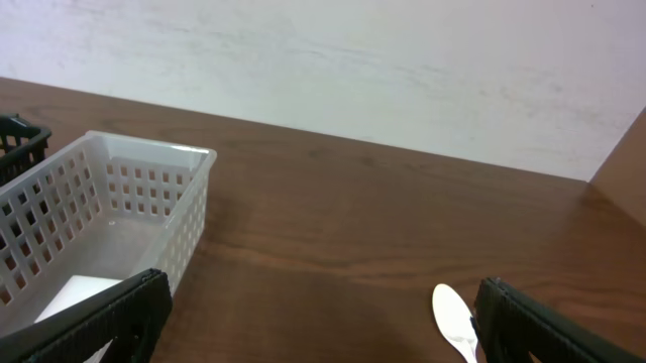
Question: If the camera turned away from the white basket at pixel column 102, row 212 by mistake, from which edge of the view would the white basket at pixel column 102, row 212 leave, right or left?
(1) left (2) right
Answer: 1

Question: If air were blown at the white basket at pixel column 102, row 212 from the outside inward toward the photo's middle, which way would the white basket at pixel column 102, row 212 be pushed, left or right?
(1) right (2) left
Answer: 1

